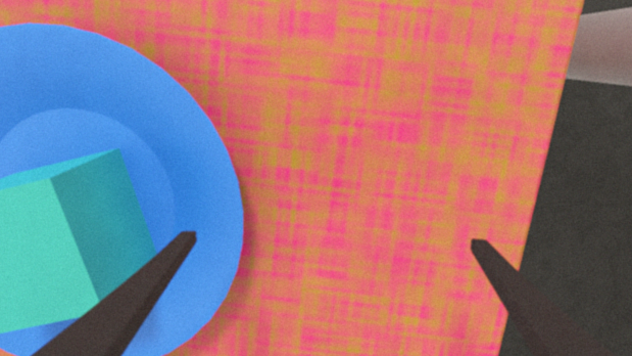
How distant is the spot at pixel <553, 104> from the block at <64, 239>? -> 19.0 centimetres
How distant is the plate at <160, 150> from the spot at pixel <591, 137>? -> 85.3 centimetres
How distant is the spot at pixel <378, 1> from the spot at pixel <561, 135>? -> 77.7 centimetres
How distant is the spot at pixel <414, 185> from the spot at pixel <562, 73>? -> 7.3 centimetres
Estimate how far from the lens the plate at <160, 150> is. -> 19.7 centimetres
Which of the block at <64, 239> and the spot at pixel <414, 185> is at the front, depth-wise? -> The block at <64, 239>
